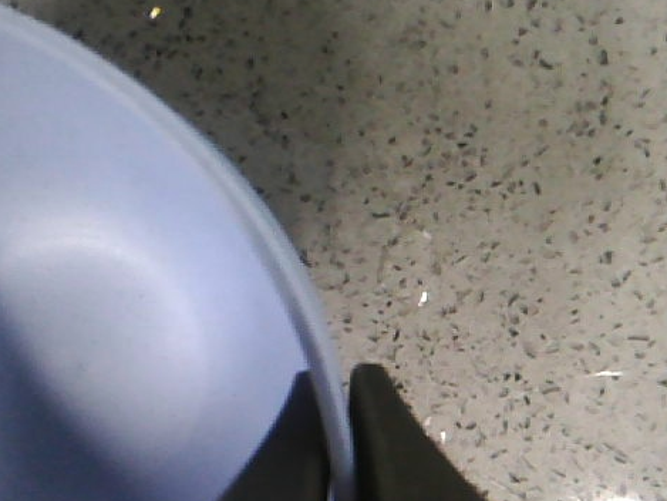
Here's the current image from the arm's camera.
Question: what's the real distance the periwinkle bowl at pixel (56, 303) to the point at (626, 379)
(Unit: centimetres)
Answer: Roughly 13.0 centimetres.

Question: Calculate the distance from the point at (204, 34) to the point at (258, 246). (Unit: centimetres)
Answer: My estimate is 7.8 centimetres.

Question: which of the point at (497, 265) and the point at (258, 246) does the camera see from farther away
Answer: The more distant is the point at (497, 265).

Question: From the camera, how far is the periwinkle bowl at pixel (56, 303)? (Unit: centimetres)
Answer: Depth: 14.6 centimetres.

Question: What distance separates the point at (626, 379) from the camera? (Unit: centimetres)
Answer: 16.6 centimetres from the camera.

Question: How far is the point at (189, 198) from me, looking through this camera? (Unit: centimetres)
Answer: Somewhere near 12.5 centimetres.

